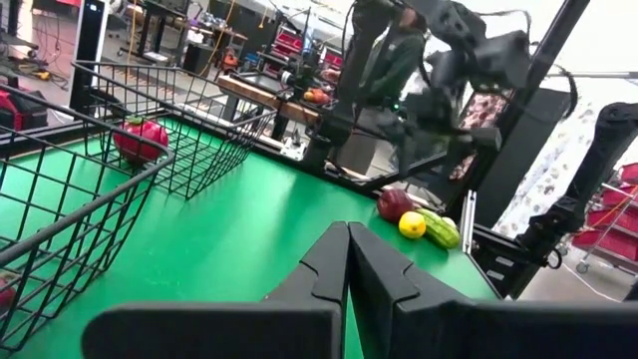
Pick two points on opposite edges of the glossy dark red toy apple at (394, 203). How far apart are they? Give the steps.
Physical size: about 7.1 cm
Opposite edges: (381, 215), (406, 193)
Size in pixels = sqrt((406 - 381)^2 + (215 - 193)^2) = 33 px
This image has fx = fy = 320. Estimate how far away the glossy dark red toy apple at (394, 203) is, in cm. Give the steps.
Depth = focal length * physical size / size in pixels = 320 * 7.1 / 33 = 68.8 cm
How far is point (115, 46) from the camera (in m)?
4.46
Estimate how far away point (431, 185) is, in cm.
80.6
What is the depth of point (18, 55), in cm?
326.6
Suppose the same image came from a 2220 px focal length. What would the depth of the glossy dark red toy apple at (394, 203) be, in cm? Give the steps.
Depth = focal length * physical size / size in pixels = 2220 * 7.1 / 33 = 477.6 cm
